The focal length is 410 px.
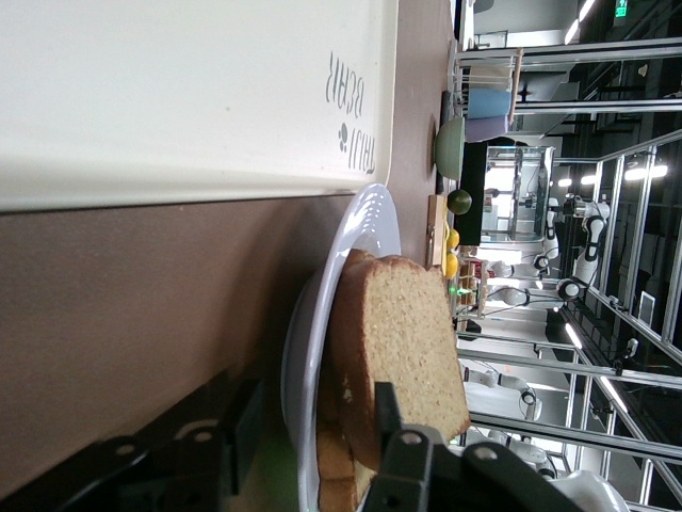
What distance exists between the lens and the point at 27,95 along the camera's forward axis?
82 mm

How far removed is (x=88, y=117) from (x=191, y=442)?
8.7cm

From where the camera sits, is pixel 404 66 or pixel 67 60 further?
pixel 404 66

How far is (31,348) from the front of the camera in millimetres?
88

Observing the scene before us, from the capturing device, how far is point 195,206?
5.41 inches

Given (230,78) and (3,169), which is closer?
(3,169)

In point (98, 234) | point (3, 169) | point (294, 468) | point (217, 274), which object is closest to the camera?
point (3, 169)

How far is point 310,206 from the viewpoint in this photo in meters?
0.234

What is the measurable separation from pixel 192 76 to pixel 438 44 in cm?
80.2

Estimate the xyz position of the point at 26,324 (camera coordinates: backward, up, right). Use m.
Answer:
(-0.086, -0.014, -0.067)

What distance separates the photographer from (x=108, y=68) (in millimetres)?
100

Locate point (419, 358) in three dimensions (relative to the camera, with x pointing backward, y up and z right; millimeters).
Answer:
(-228, -54, 41)

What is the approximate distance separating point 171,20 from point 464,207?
1058 millimetres

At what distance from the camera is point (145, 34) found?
4.33 inches

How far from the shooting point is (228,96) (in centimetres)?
15.0

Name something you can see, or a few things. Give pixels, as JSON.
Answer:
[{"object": "plate", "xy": [362, 230]}]

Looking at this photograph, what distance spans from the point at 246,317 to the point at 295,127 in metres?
0.097

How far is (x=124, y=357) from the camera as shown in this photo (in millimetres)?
113
